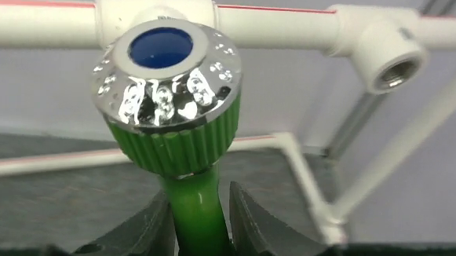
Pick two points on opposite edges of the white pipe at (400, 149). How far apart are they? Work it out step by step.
Physical size ~ 2.6 cm
Opposite edges: (390, 140), (407, 156)
Apparent size = sqrt((407 - 390)**2 + (156 - 140)**2) = 23 px
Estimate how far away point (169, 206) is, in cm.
12.0
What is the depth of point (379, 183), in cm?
40.2
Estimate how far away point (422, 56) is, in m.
0.175
